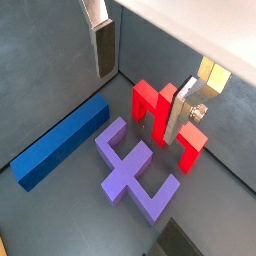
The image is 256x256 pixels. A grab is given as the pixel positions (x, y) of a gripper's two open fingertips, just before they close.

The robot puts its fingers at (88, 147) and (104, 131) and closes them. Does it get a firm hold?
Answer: No

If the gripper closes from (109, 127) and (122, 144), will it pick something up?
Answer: Yes

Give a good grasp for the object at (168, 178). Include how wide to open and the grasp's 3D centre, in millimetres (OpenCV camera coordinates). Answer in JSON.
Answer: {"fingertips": [[120, 151], [154, 181]], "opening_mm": 81, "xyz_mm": [22, 53, 306]}

